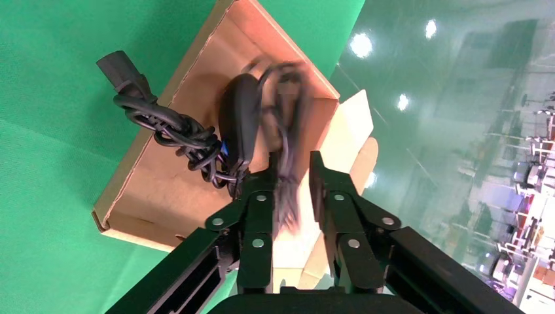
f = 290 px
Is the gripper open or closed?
It is open.
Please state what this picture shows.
The picture shows a black gripper positioned over an open cardboard box that contains black cables, on a green surface.
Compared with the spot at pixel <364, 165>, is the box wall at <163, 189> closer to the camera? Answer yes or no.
yes
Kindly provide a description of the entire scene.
A black two-fingered gripper reaches toward an open brown cardboard box resting on a green surface. Bundled black cables and a black plug are in the box and over its edge, and one dark item near the gripper appears blurred. Beyond the surface, a shiny floor reflects overhead lights, with various furnishings and other objects in the distance.
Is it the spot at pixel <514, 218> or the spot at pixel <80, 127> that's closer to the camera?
Going with the spot at pixel <80, 127>.
